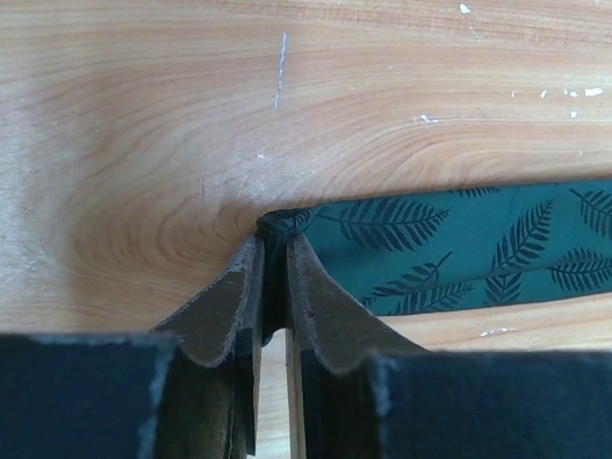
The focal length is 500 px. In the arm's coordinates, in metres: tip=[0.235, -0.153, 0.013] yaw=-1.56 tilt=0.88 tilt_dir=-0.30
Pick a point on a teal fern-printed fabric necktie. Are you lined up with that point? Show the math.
Teal fern-printed fabric necktie: at (537, 243)
Where the gripper would land, going straight down: (269, 239)
Error right in the picture ≈ 0.107 m
Error up in the picture ≈ -0.006 m
Picture right, in the arm's axes = (cos(yaw), sin(yaw)) = (cos(-1.56), sin(-1.56)) = (0.011, -1.000)
Picture up, in the arm's axes = (-sin(yaw), cos(yaw)) = (1.000, 0.011)
Move = error right × picture right + error up × picture up = 0.107 × (0.011, -1.000) + (-0.006) × (1.000, 0.011) = (-0.005, -0.107) m
New position = tip + move = (0.235, -0.153) + (-0.005, -0.107) = (0.230, -0.260) m
Length of the move = √((-0.005)² + (-0.107)²) = 0.107 m
Lined up (within 0.02 m)? 0.107 ≥ 0.02, so no
